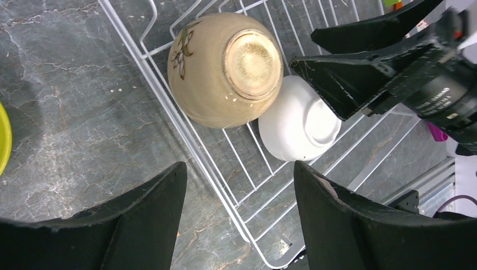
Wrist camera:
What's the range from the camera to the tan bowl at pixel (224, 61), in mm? Looks like 194 mm.
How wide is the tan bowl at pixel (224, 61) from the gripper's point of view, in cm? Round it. Around 10 cm, I'd say.
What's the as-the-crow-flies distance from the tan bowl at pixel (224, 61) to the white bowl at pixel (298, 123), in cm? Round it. About 11 cm apart.
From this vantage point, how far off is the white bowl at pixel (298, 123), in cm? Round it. Depth: 26 cm.
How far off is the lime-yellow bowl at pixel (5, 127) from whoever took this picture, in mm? It's roughly 162 mm from the lens.
